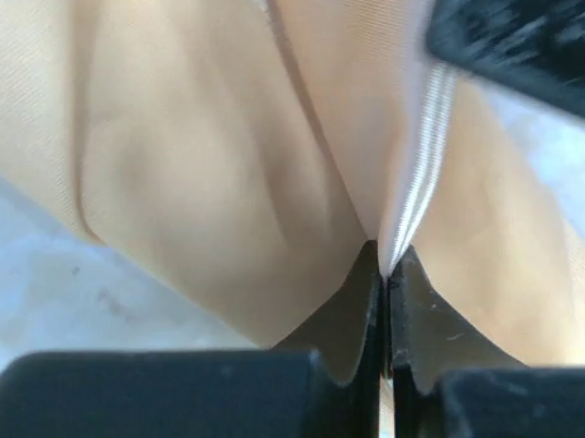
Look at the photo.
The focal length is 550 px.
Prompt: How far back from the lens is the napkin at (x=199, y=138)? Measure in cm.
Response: It's about 13.6 centimetres away.

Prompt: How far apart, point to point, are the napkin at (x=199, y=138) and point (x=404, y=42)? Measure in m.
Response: It's about 0.055 metres.

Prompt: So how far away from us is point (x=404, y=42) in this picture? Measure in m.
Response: I'd estimate 0.108 metres.

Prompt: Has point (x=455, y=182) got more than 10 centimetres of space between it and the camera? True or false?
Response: True.

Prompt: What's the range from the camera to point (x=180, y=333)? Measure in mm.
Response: It's 144 millimetres away.

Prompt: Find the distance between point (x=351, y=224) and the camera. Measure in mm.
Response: Looks like 150 millimetres.

